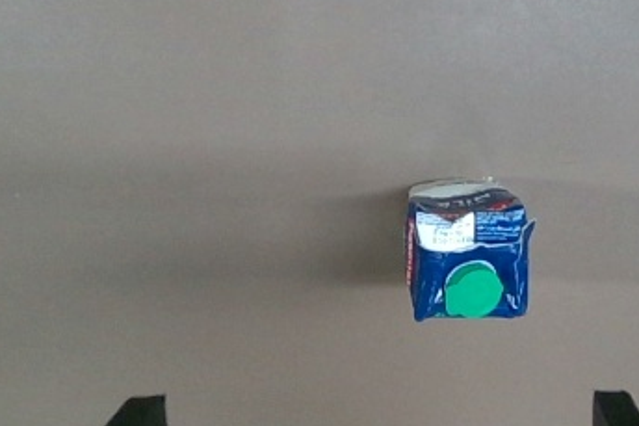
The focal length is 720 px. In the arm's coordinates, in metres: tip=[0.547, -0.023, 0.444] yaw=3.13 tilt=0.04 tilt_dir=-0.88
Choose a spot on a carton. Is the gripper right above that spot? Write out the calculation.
Carton: at (470, 253)
Spot straight below the gripper: (416, 201)
Error right in the picture: about 0.031 m
Error up in the picture: about -0.026 m
Picture right, in the arm's axes = (cos(yaw), sin(yaw)) = (cos(3.13), sin(3.13)) = (-1.000, 0.012)
Picture up, in the arm's axes = (-sin(yaw), cos(yaw)) = (-0.012, -1.000)
Move = error right * picture right + error up * picture up = 0.031 * (-1.000, 0.012) + (-0.026) * (-0.012, -1.000) = (-0.031, 0.026) m
Target = tip + move = (0.547, -0.023) + (-0.031, 0.026) = (0.516, 0.003) m
Length of the move = sqrt((-0.031)^2 + 0.026^2) = 0.040 m
Lined up (within 0.02 m)? 0.040 >= 0.02, so no
